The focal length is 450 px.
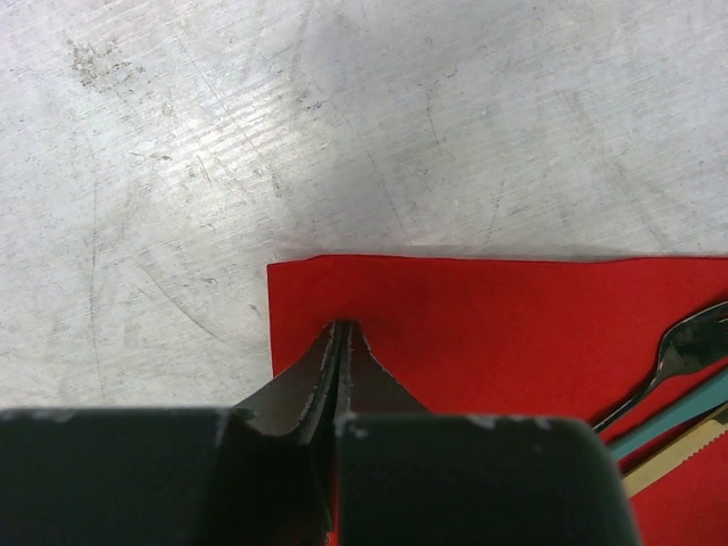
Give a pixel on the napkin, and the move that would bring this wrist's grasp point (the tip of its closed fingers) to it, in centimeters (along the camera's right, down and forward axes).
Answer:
(512, 330), offset (5.6, 0.1, 0.2)

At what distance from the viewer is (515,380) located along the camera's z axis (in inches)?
6.26

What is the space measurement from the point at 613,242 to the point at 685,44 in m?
0.058

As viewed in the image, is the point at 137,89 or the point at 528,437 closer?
the point at 528,437

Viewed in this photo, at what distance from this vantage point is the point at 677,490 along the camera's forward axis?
0.184 m

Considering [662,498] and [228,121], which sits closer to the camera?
[228,121]

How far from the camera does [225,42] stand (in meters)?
0.120

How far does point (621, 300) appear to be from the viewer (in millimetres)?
150

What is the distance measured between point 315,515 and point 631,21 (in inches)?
5.67

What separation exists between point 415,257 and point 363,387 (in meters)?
0.064

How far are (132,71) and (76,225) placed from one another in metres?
0.050

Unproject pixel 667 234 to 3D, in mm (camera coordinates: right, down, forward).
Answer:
(99, -14, 144)

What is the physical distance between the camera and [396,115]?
0.420ft

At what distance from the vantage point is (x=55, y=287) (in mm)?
143

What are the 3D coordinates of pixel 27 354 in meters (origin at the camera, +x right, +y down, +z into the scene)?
(-0.114, 0.026, 0.151)

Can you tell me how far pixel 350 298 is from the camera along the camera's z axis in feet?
0.480

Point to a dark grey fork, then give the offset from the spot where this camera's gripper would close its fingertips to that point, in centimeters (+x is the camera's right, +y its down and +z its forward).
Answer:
(680,348), offset (11.7, 0.8, 0.6)

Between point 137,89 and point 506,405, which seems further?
point 506,405

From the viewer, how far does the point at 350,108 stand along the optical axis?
4.99 inches
